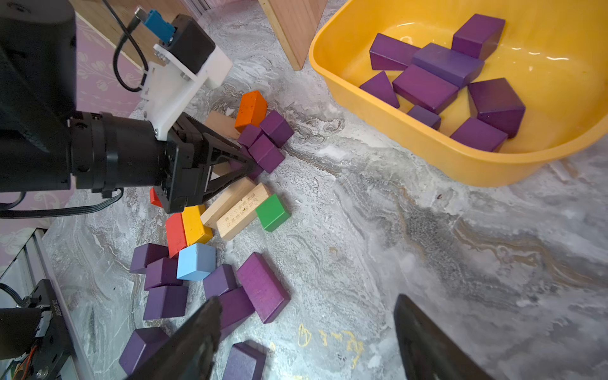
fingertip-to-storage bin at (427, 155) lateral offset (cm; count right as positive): +10.4
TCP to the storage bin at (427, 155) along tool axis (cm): 11.3
